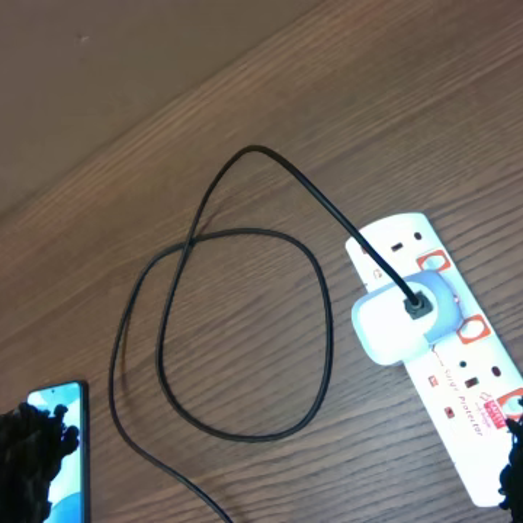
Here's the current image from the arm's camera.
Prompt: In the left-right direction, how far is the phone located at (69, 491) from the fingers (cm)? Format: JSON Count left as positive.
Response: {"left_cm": 20.5}

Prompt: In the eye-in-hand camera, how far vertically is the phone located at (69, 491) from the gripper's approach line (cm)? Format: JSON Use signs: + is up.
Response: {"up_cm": -30.3}

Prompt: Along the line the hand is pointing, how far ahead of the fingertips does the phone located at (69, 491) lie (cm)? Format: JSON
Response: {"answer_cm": 23.0}

